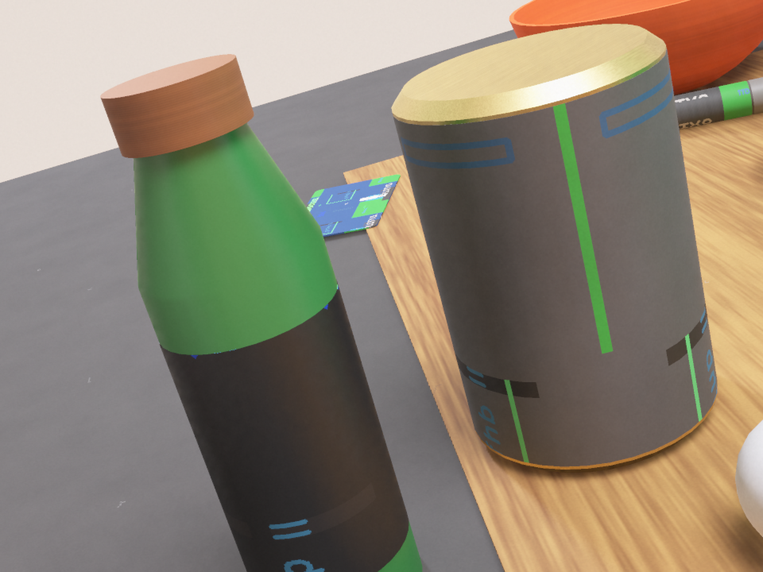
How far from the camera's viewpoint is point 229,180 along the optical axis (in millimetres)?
210

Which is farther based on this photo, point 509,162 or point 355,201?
point 355,201

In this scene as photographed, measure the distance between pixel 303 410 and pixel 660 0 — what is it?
0.56 metres

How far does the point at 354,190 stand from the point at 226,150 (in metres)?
0.38

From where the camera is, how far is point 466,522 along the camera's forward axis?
27.7 centimetres

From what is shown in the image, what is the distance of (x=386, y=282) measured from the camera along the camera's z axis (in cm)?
45.4

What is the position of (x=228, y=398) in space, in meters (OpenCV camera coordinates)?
(-0.034, 0.025, 0.220)

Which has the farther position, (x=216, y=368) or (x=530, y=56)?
(x=530, y=56)

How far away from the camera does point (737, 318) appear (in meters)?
0.34

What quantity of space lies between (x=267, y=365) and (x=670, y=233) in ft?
0.37

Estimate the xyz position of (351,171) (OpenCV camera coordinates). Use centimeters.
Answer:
(-1.9, -7.3, 63.5)

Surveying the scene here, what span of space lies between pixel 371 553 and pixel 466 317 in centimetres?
7.0

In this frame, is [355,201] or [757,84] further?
[355,201]

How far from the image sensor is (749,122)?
1.707 ft

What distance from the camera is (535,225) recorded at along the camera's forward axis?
248 millimetres

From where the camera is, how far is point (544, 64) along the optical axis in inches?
10.08

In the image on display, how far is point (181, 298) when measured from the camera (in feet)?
0.70
